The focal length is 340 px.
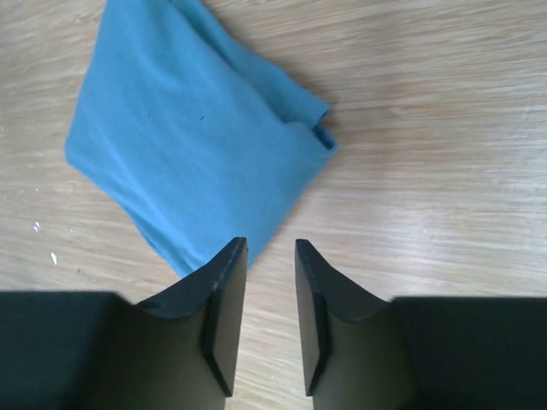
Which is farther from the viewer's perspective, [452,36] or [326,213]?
[326,213]

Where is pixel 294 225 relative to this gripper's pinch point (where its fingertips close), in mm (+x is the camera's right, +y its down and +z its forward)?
(16, -4, 80)

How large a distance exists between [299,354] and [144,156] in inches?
7.61

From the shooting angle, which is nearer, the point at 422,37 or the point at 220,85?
the point at 422,37

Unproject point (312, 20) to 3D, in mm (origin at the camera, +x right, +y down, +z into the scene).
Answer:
(20, -100, 180)

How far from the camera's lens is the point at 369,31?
169 millimetres

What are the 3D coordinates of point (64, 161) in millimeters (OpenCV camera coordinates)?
(-206, -43, 326)

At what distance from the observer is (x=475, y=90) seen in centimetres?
15.7

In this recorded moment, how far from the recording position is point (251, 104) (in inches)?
7.26

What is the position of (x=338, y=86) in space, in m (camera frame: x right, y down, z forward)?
(0.036, -0.066, 0.185)

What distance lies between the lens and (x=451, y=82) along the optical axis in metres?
0.16

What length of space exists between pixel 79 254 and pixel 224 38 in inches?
11.85

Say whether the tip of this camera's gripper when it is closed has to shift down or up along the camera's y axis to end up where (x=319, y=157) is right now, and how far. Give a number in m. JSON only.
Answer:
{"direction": "up", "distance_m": 0.044}

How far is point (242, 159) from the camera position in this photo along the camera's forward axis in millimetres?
196

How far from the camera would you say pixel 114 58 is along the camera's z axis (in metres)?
0.21

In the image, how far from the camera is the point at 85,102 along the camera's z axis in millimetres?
235

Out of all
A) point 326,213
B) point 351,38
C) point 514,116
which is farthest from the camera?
point 326,213

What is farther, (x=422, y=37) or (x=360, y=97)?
(x=360, y=97)

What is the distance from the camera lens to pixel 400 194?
190mm

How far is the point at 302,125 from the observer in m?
0.18

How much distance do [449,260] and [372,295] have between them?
0.13 m

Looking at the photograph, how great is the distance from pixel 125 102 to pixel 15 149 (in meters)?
0.23

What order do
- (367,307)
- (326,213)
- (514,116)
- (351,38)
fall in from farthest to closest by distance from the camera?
(326,213) → (351,38) → (514,116) → (367,307)

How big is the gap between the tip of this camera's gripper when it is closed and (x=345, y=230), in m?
0.08

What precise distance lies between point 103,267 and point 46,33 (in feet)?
0.74

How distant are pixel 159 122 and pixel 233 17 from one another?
7.9 cm

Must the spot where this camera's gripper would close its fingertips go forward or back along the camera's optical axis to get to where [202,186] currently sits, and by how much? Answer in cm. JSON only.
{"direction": "forward", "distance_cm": 6.5}
